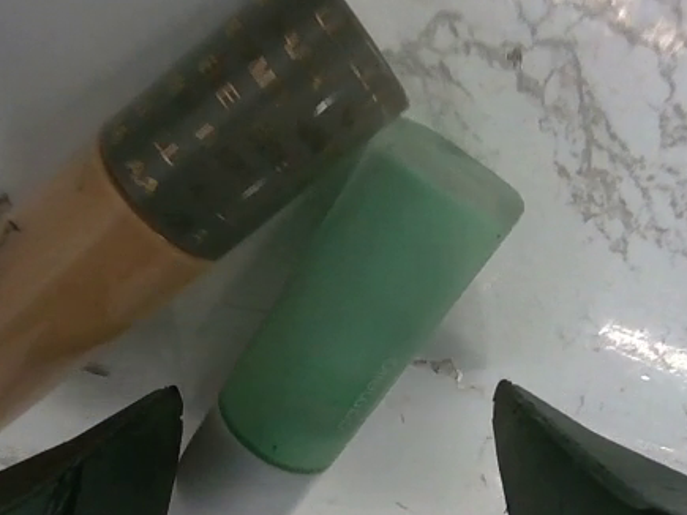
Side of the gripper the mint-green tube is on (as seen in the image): right
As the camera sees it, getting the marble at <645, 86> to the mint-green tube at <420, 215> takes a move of 5.0 centimeters to the left, 3.1 centimeters down and 2.2 centimeters back.
